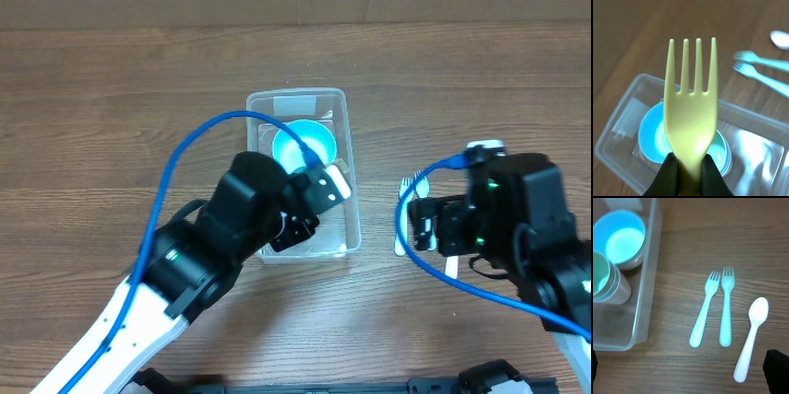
In the wrist view, how should the gripper be shifted to sit in line with the blue bowl near <618, 240>? Round it. Don't use digits.
Left by fourteen centimetres; up by two centimetres.

In the direction the gripper is pointing, how far off is the blue bowl near <618, 240>? Round it. Don't use digits.
Thirty-five centimetres.

